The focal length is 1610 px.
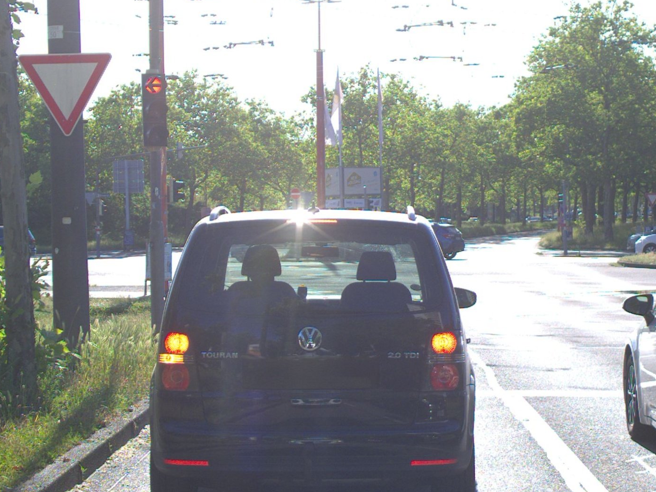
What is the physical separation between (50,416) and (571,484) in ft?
14.0

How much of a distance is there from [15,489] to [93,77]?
662 centimetres

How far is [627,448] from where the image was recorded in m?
11.4

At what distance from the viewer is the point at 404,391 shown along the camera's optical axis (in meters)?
7.98

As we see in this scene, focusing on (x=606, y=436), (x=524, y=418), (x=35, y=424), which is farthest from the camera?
(x=524, y=418)

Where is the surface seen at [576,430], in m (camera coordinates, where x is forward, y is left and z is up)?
(12.30, -1.90, -1.40)

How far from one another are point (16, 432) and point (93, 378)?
3.14 metres

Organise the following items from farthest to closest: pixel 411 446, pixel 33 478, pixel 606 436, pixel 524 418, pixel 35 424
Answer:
pixel 524 418 → pixel 606 436 → pixel 35 424 → pixel 33 478 → pixel 411 446

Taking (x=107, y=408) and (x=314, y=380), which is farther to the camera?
(x=107, y=408)

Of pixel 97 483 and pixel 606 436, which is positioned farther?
pixel 606 436

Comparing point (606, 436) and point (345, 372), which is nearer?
point (345, 372)

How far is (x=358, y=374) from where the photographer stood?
8033 mm

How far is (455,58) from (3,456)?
91.4ft

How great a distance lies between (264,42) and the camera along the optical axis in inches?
1293

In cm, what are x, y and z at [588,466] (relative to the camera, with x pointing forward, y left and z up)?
(1038, -168, -141)

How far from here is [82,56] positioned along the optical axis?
14.6 m

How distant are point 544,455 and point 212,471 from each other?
3.47 meters

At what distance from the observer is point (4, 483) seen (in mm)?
8625

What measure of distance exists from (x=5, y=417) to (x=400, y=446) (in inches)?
161

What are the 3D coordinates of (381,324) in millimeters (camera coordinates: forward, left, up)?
(8011, -267, -386)

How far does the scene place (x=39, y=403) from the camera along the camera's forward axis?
11.7 metres

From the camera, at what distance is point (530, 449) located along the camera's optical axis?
11214 mm

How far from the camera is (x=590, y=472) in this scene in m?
10.1
